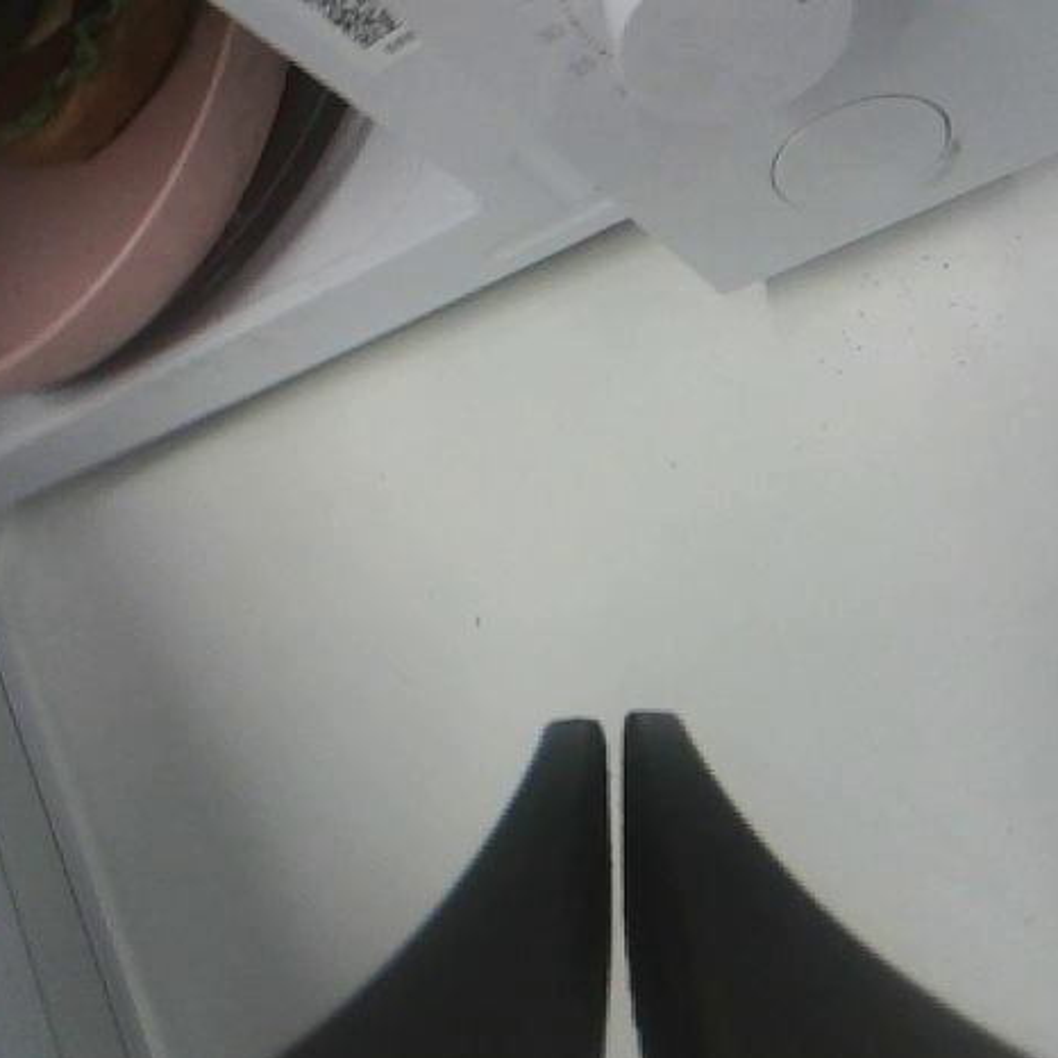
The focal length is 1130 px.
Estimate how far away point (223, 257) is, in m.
0.325
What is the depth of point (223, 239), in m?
0.322
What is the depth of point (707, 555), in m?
0.263
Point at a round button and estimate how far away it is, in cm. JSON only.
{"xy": [861, 153], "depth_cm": 21.9}
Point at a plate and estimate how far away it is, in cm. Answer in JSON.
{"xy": [66, 248], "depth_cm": 32.8}
